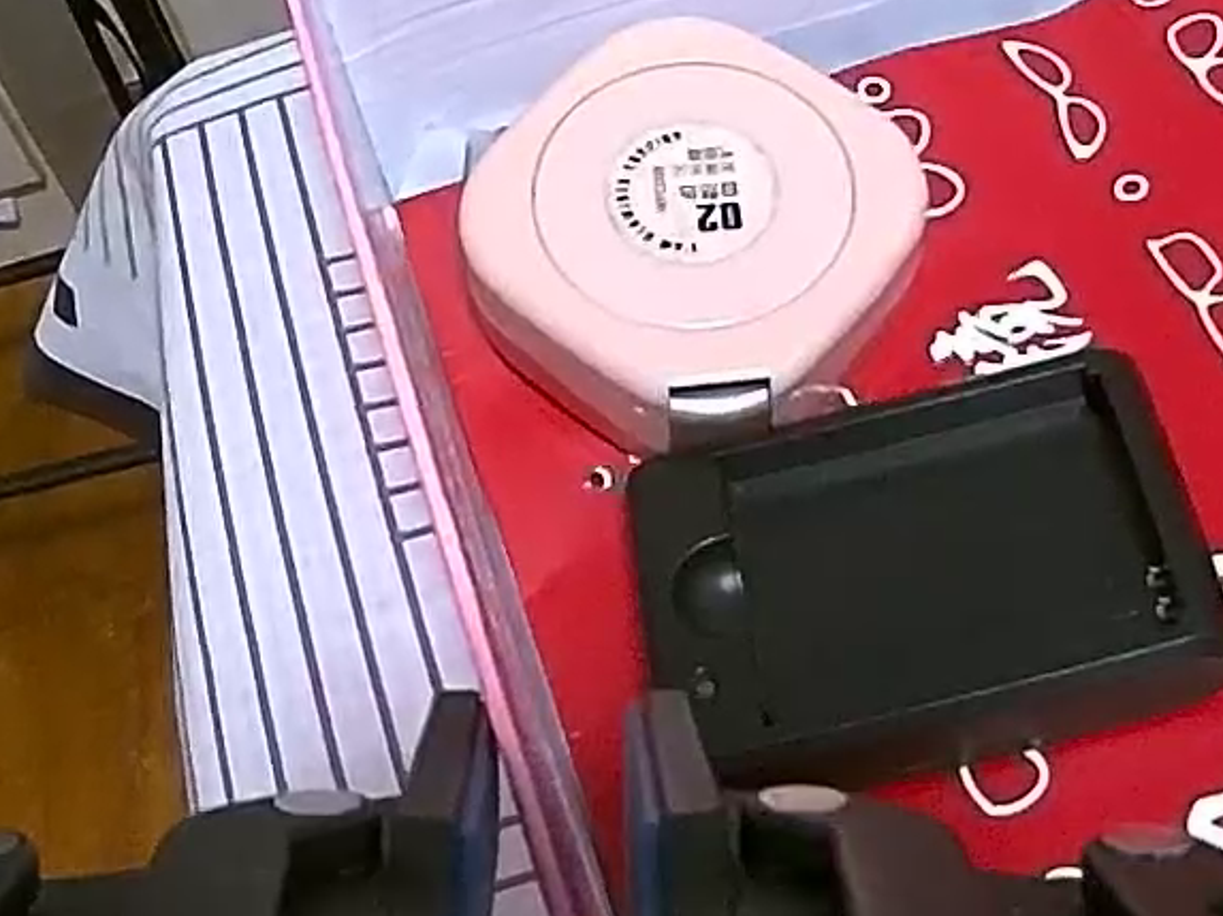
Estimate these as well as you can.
If this photo were printed on thin paper and viewed from the printed side, on which side would the black battery pack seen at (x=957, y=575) be: right or left?
right
Is the horizontal gap from the black battery pack to the right edge bigger than half the image width?
no
